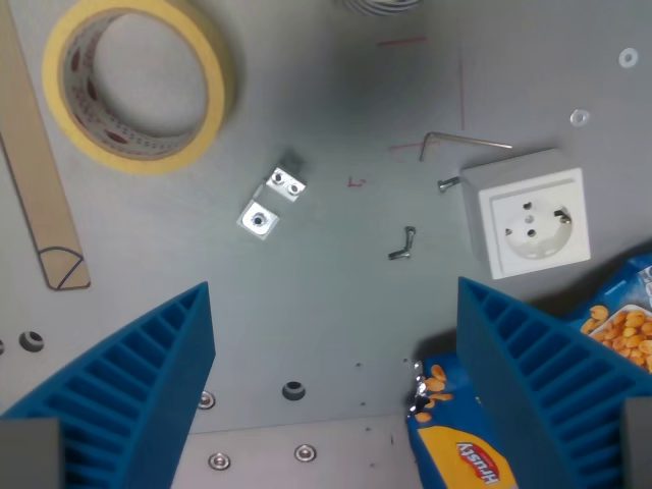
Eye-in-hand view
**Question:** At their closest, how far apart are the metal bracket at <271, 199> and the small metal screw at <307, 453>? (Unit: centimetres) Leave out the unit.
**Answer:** 18.8

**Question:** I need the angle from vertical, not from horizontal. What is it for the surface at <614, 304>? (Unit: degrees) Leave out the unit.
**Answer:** 76

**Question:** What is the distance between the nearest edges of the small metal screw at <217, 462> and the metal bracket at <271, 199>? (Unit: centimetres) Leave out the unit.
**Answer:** 19.8

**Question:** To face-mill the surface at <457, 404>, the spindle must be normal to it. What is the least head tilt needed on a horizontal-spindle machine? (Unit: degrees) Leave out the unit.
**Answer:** 78

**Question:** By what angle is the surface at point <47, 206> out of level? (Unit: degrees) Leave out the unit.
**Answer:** 0

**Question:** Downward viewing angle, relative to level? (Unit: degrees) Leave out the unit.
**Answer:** 68

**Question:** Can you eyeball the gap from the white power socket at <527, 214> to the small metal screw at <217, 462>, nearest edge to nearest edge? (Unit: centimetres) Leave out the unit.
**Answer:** 25.9

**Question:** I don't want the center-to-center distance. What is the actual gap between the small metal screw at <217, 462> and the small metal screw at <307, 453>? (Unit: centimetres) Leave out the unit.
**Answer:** 5.2

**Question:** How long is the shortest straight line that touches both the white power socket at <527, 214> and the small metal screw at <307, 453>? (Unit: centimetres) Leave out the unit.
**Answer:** 20.9

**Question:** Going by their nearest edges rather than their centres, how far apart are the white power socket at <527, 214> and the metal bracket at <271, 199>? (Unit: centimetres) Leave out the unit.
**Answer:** 10.0

